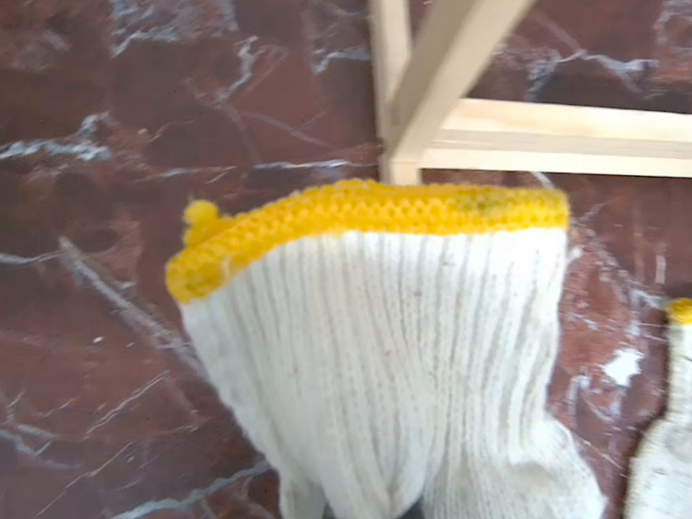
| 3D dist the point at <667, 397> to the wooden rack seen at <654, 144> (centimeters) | 11.6 |
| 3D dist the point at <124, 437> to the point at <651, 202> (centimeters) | 26.8 |
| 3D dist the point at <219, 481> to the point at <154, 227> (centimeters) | 10.2 |
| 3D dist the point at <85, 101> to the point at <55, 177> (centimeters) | 3.3 |
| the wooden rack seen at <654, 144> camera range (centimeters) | 20.1 |
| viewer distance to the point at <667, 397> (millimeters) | 227 |
